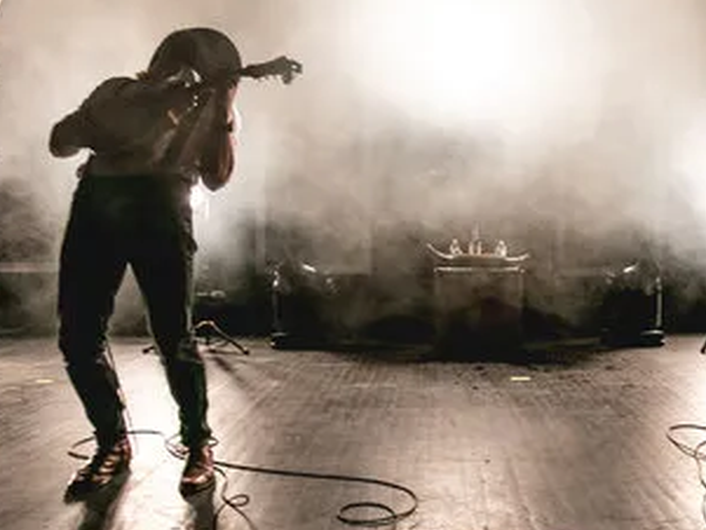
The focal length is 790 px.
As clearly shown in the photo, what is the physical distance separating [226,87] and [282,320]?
5.64 m

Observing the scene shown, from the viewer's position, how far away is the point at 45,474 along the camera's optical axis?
11.6 ft

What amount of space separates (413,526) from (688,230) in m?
7.07

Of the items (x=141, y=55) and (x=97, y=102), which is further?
(x=141, y=55)

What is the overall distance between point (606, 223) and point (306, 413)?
208 inches

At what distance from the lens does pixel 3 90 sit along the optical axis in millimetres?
8520

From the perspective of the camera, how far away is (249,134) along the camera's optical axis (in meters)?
8.91

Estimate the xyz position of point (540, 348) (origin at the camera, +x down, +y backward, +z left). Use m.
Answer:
(0.81, -7.51, -1.84)

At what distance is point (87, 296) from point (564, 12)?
21.5 ft

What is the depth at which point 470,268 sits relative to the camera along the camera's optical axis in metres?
6.93

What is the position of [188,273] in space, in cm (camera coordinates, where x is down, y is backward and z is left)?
(3, -327, 64)

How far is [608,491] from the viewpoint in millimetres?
2961

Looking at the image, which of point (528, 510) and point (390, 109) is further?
point (390, 109)

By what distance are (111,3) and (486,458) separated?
6552 mm

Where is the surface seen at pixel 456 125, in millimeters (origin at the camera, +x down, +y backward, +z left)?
(-1568, -8739, -1175)

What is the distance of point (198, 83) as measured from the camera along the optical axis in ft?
10.7

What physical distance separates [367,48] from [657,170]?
3527 millimetres

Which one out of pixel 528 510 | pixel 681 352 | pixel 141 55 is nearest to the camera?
pixel 528 510

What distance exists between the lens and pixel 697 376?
18.4ft

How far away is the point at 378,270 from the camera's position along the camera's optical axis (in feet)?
28.8

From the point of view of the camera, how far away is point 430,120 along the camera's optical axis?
28.8 ft

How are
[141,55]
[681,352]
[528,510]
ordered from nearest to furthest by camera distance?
[528,510]
[681,352]
[141,55]

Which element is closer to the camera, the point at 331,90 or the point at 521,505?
the point at 521,505
